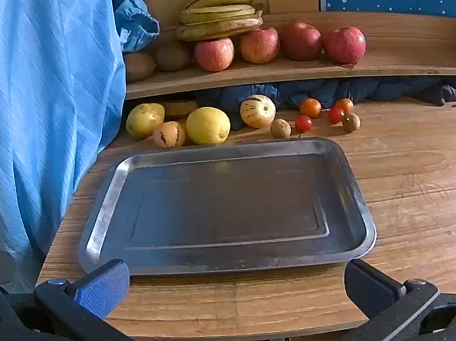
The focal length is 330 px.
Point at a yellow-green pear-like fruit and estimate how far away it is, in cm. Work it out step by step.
Location: (144, 119)
Edge pixels: (130, 135), (159, 103)
Apparent size = sqrt((159 - 130)**2 + (135 - 103)**2) = 43 px
Real size ~ 6.5 cm
Depth = focal length * real size / apparent size = 330 * 6.5 / 43 = 49.9 cm
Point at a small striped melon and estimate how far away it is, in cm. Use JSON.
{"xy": [168, 133], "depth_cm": 43.8}
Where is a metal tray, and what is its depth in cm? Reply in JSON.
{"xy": [348, 186], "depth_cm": 35.9}
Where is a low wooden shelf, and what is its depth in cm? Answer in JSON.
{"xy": [411, 52], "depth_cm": 51.8}
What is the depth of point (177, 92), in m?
0.539
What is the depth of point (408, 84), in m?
0.508
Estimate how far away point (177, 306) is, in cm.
27.8
